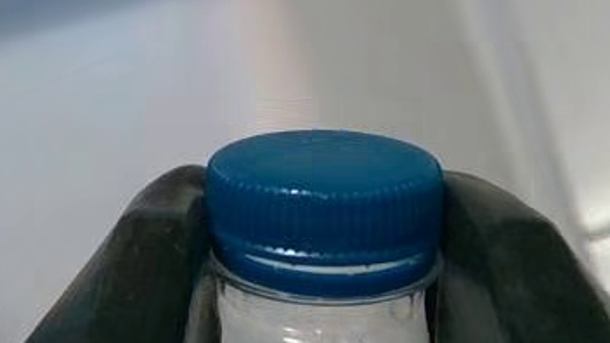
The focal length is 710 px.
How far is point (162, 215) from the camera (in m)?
0.077
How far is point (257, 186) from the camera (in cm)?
8.0
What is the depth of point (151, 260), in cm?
7.1
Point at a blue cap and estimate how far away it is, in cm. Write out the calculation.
Location: (326, 200)
Opposite edges: (208, 214), (442, 214)
Size in the image = 442 - 208 = 234 px
Physical size ≈ 2.7 cm
Depth = focal length · physical size / size in the image = 710 · 2.7 / 234 = 8.2 cm
